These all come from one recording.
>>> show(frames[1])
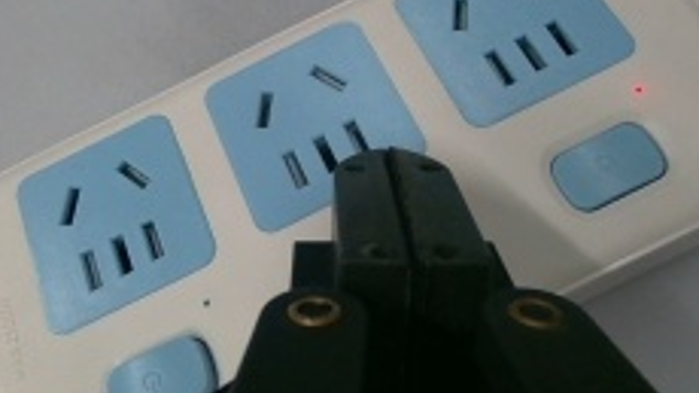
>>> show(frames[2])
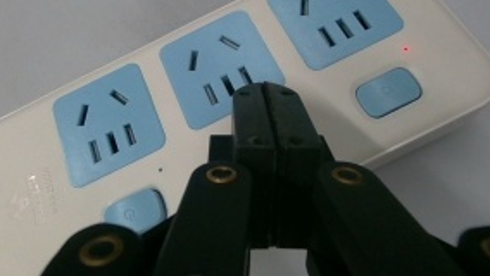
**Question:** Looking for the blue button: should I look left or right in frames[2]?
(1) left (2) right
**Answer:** 2

